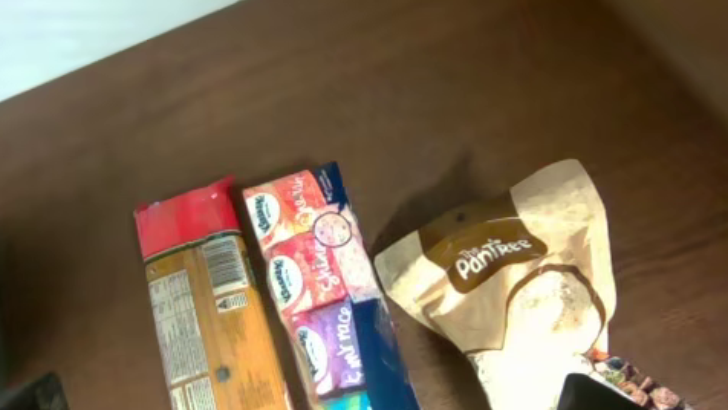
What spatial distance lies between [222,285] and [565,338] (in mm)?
235

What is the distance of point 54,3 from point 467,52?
1.288 feet

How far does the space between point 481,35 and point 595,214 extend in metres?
0.244

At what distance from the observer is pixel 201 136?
45.9 centimetres

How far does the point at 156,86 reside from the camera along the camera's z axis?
48.9 cm

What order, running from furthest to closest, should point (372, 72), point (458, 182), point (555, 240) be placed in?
point (372, 72), point (458, 182), point (555, 240)

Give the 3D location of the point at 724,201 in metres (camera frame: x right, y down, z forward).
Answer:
(0.267, -0.002, 0.397)

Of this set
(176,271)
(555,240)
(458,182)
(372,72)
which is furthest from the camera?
(372,72)

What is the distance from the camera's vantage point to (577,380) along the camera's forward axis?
92 millimetres

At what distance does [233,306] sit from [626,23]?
0.427 m

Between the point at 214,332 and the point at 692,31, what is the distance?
0.448 m

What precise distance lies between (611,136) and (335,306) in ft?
0.895

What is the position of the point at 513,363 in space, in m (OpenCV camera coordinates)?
(0.090, 0.097, 0.310)

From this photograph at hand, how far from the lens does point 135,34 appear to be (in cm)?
50.9

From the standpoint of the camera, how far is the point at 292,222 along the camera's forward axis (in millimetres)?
346

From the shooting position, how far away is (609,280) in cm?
31.3

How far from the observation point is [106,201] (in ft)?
1.434

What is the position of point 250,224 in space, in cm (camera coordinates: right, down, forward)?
(-9.2, 1.5, 39.2)

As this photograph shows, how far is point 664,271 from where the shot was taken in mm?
377

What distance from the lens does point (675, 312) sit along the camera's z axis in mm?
364

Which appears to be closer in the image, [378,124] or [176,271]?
[176,271]

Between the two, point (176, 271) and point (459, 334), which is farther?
point (176, 271)

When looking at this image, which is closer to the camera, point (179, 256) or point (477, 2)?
point (179, 256)
